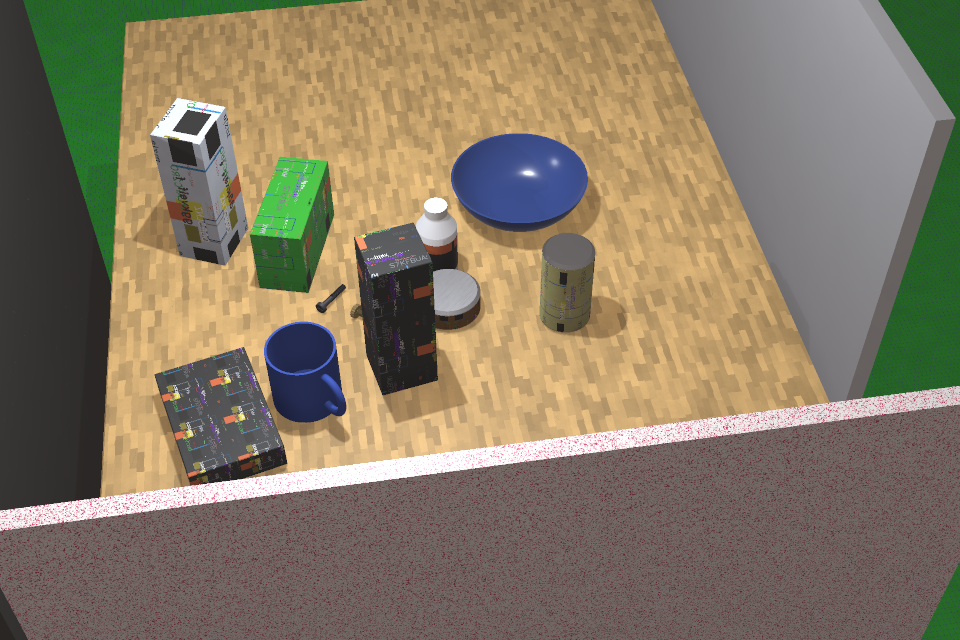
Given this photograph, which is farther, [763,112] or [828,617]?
[763,112]

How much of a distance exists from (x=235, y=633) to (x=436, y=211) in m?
0.64

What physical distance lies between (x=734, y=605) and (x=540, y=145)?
30.71 inches

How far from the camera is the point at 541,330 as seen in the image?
5.437ft

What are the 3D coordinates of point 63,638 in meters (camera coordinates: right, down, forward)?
(-0.377, 0.289, 1.159)

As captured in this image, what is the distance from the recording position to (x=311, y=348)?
1.58 meters

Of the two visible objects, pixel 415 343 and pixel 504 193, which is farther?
pixel 504 193

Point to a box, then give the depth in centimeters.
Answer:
(292, 224), 165.0 centimeters

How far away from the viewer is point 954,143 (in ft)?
10.50

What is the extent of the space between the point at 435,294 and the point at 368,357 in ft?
0.40

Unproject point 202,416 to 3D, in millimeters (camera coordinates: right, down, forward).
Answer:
(-329, 114, 1517)

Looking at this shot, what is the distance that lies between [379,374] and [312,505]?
0.50 m

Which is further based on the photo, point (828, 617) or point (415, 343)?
point (415, 343)

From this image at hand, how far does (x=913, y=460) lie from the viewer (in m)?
1.17

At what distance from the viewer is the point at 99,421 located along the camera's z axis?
2298 millimetres

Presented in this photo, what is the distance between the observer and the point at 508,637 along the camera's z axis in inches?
50.63

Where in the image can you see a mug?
[306, 388]

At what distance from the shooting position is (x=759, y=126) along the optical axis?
170.8 centimetres

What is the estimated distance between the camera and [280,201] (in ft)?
5.51
